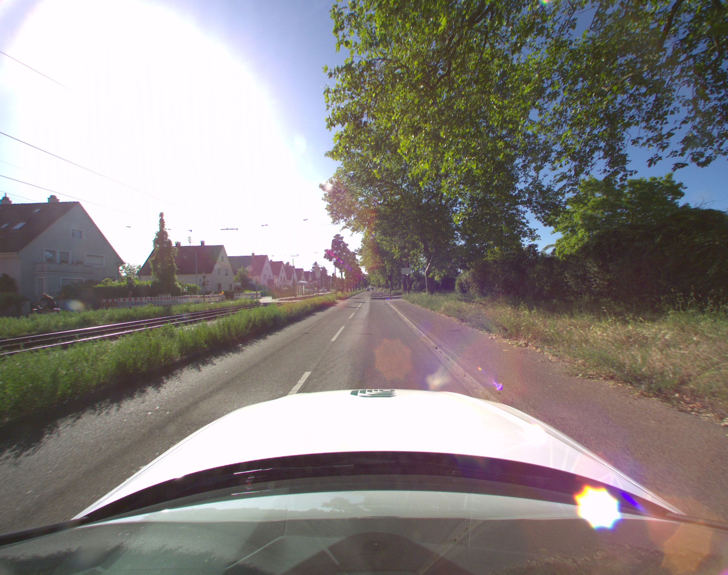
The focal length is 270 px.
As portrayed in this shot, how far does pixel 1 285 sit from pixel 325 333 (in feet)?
109

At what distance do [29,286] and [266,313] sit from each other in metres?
29.9

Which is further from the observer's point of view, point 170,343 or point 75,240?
point 75,240

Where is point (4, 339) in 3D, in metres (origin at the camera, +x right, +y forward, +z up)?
(-12.76, 9.53, -1.84)

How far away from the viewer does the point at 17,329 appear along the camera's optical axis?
1037 centimetres

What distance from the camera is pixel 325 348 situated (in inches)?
275

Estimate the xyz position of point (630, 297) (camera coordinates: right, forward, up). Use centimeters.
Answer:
(1018, 1060, -44)

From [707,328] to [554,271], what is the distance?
11.5 meters

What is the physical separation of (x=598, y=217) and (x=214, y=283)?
61.1 meters

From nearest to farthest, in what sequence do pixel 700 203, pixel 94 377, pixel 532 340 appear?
pixel 94 377
pixel 532 340
pixel 700 203

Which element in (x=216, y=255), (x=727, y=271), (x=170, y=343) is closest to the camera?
(x=170, y=343)

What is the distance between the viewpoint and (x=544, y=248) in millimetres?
19797

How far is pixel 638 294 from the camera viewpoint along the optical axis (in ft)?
33.6

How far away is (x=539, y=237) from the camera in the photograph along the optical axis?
780 inches

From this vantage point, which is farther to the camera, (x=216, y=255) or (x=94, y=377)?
(x=216, y=255)

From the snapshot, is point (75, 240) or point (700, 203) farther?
point (75, 240)

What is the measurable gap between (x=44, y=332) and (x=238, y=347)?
33.0ft

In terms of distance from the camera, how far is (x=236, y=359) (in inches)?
238

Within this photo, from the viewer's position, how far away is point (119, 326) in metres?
13.0

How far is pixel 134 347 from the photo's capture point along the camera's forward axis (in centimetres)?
510

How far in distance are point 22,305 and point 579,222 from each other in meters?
52.5

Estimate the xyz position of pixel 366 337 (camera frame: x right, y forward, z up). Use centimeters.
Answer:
(-8, 824, -153)

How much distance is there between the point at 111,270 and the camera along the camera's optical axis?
3197 cm
